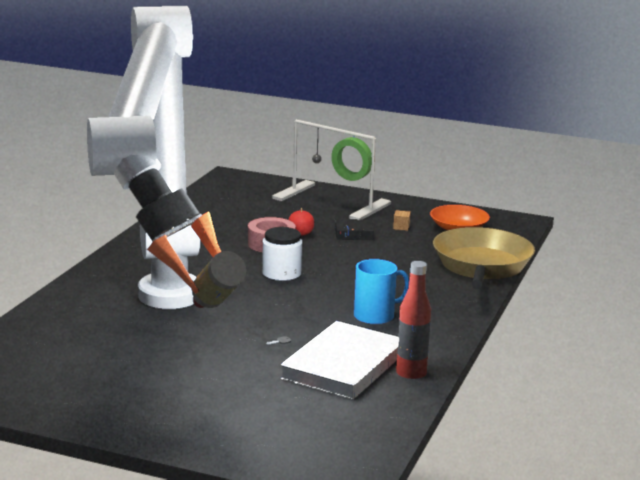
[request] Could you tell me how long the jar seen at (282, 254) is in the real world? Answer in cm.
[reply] around 12 cm
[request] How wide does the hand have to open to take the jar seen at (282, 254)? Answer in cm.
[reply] around 9 cm
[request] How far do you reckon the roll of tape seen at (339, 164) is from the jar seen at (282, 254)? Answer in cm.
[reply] around 53 cm
